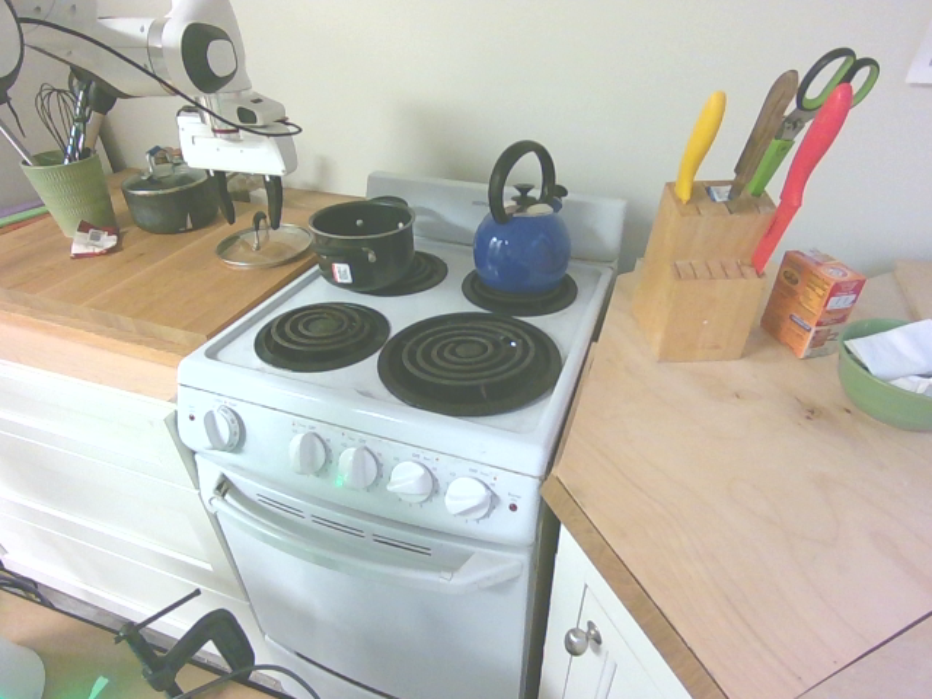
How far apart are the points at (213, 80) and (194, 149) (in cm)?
19.6
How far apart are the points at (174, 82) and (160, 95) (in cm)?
4.7
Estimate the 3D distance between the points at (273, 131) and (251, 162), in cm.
7.4
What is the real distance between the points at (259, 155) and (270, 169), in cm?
2.5
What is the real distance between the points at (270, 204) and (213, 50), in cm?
24.7
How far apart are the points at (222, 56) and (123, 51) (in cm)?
11.7
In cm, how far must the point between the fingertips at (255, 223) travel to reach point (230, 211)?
4.5
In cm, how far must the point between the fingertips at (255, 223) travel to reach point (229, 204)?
5.2
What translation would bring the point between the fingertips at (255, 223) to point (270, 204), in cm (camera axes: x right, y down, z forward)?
4.1, -2.1, -4.4
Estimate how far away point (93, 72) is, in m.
0.722
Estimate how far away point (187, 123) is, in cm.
89.2
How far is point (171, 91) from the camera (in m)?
0.753
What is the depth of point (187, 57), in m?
0.714
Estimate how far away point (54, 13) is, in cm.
51.2
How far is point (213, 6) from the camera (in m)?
0.768
